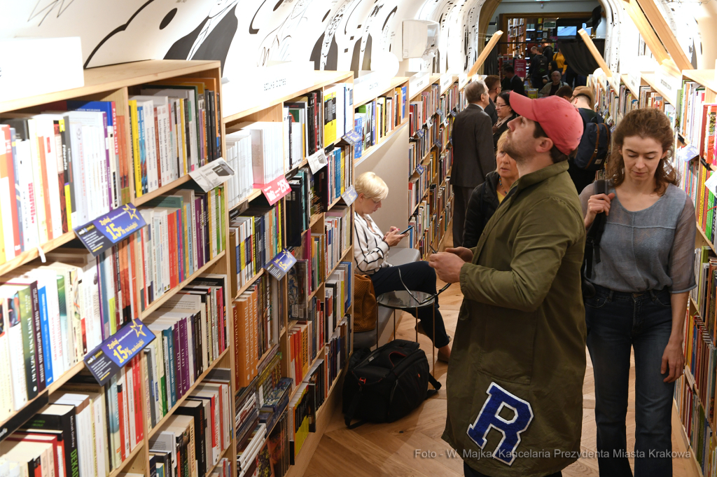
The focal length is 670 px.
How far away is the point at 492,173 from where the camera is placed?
12.8 feet

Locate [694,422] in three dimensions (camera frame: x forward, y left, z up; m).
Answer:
(3.49, -1.74, -0.95)

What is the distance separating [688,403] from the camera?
3.65 metres

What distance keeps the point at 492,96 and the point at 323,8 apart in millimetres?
5607

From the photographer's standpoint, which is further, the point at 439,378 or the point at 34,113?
the point at 439,378

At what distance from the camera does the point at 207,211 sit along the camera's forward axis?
7.61ft

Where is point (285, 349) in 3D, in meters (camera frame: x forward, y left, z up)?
(3.25, 0.35, -0.54)

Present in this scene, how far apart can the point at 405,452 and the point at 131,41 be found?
254 cm

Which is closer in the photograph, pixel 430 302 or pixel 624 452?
pixel 624 452

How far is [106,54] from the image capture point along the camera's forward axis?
8.20 feet

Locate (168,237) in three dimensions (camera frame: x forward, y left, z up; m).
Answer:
(2.07, 0.58, 0.00)

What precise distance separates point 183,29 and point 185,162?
124 cm

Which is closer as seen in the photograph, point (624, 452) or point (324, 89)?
point (624, 452)

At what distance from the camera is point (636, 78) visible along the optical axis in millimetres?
6926

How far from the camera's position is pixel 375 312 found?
181 inches

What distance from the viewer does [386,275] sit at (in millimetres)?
4699

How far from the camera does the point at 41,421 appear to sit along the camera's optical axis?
1.63 m

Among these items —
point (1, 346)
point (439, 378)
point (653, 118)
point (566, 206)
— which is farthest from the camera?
point (439, 378)

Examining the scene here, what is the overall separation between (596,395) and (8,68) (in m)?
2.48

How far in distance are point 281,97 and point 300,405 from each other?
158cm

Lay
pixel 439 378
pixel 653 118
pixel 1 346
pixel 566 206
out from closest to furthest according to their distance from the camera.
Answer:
pixel 1 346
pixel 566 206
pixel 653 118
pixel 439 378

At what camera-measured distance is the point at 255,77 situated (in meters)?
2.74

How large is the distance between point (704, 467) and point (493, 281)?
193cm
